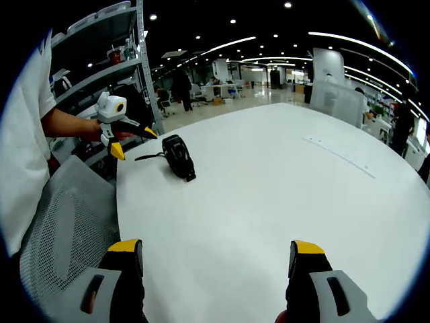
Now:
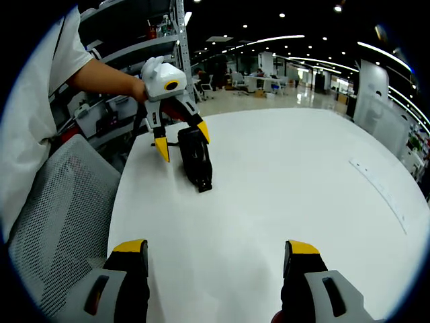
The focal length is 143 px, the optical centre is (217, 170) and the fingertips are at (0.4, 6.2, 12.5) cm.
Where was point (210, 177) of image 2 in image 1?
[193, 169]
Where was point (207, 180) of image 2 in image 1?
[191, 172]
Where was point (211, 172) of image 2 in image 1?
[193, 166]
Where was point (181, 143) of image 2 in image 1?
[165, 149]
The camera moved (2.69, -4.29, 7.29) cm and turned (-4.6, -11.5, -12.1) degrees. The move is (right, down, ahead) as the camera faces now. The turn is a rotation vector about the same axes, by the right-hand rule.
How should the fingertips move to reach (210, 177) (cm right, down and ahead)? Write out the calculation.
In image 1: (193, 169)
Lens distortion: small
With the camera's turn undone = (193, 169) rotated by (4.6, 11.5, 12.1) degrees = (224, 156)
Disparity in y = 156 - 177 = -21 px
Pixels from centre = 156 - 170 = -14 px
Depth = (focal length * move down - pixels from centre * move ahead) / disparity = (143 * (-4.29) - (-14) * 7.29) / (-21) = (-613.47 - (-102.06)) / (-21) = -511.41 / (-21) = 24.4 cm
Right of the camera = (x - centre x) * depth / focal length = (210 - 217) * 24.4 / 143 = -1.2 cm
Down from the camera = (y - centre y) * depth / focal length = (177 - 170) * 24.4 / 143 = 1.2 cm
From the fingertips = (right, down, depth) - fingertips = (-1.2, 1.2, 24.4) - (0.4, 6.2, 12.5) = (-1.6, -5.0, 11.9) cm
Between the fingers? no
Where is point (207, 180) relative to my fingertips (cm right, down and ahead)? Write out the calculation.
In image 1: (191, 172)
Lens distortion: small
With the camera's turn undone = (191, 172) rotated by (4.6, 11.5, 12.1) degrees = (221, 158)
Disparity in y = 158 - 180 = -22 px
Pixels from centre = 158 - 170 = -12 px
Depth = (focal length * move down - pixels from centre * move ahead) / disparity = (143 * (-4.29) - (-12) * 7.29) / (-22) = (-613.47 - (-87.48)) / (-22) = -525.99 / (-22) = 23.9 cm
Right of the camera = (x - centre x) * depth / focal length = (207 - 217) * 23.9 / 143 = -1.7 cm
Down from the camera = (y - centre y) * depth / focal length = (180 - 170) * 23.9 / 143 = 1.7 cm
From the fingertips = (right, down, depth) - fingertips = (-1.7, 1.7, 23.9) - (0.4, 6.2, 12.5) = (-2.1, -4.5, 11.4) cm
Between the fingers? no
